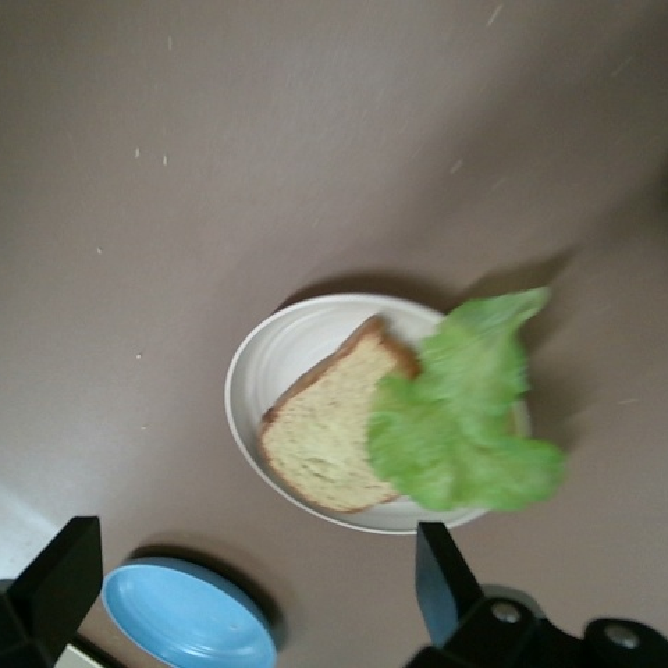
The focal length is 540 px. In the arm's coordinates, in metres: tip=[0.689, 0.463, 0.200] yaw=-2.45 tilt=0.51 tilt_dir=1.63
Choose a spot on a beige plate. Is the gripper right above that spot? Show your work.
Beige plate: at (304, 333)
Where the gripper would land: (373, 294)
Error right in the image ~ -0.046 m
Error up in the image ~ -0.042 m
Image right, in the arm's axes = (cos(yaw), sin(yaw)) = (cos(-2.45), sin(-2.45)) = (-0.770, -0.638)
Image up, in the arm's axes = (-sin(yaw), cos(yaw)) = (0.638, -0.770)
Move = error right * image right + error up * image up = -0.046 * (-0.770, -0.638) + (-0.042) * (0.638, -0.770) = (0.009, 0.062) m
New position = tip + move = (0.689, 0.463) + (0.009, 0.062) = (0.698, 0.525) m
Distance to move = sqrt(0.009**2 + 0.062**2) = 0.063 m
Lined up (within 0.02 m)? 0.063 >= 0.02, so no
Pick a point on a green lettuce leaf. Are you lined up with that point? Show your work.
Green lettuce leaf: at (443, 441)
Where the gripper would land: (373, 294)
Error right in the image ~ 0.051 m
Error up in the image ~ -0.080 m
Image right, in the arm's axes = (cos(yaw), sin(yaw)) = (cos(-2.45), sin(-2.45)) = (-0.770, -0.638)
Image up, in the arm's axes = (-sin(yaw), cos(yaw)) = (0.638, -0.770)
Move = error right * image right + error up * image up = 0.051 * (-0.770, -0.638) + (-0.080) * (0.638, -0.770) = (-0.090, 0.029) m
New position = tip + move = (0.689, 0.463) + (-0.090, 0.029) = (0.599, 0.492) m
Distance to move = sqrt((-0.090)**2 + 0.029**2) = 0.095 m
Lined up (within 0.02 m)? 0.095 >= 0.02, so no
